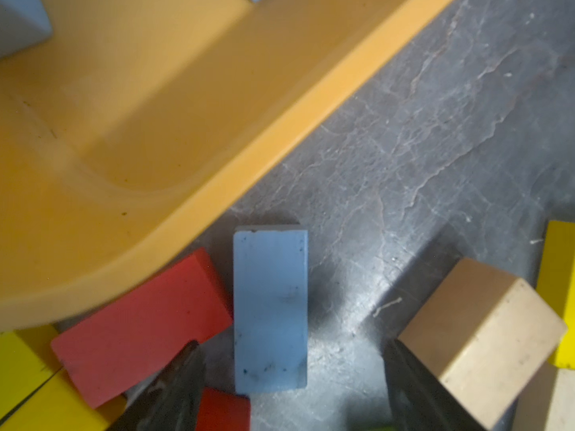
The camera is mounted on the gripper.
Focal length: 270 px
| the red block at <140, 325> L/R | left |
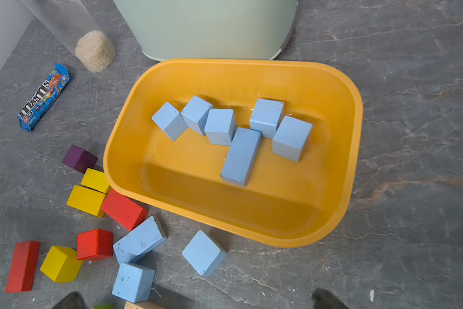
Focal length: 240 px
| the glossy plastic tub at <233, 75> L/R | right |
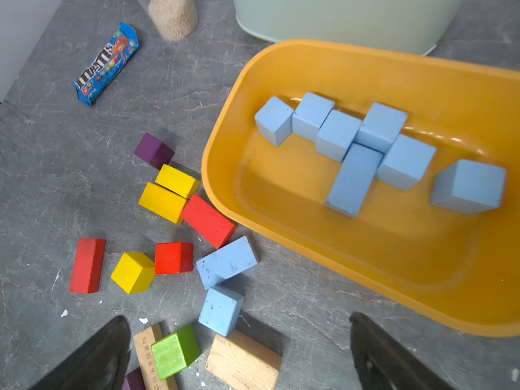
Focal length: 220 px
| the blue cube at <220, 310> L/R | left |
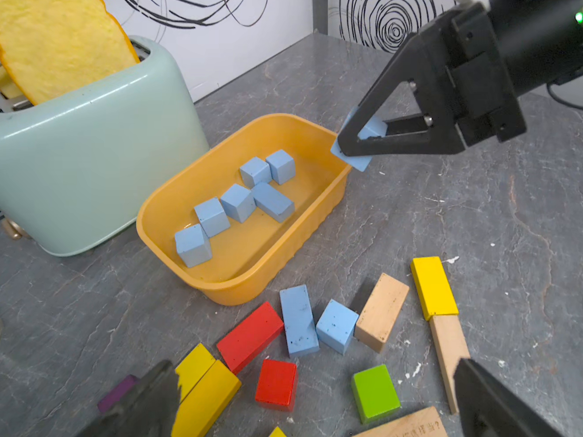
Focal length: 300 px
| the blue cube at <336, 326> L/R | right |
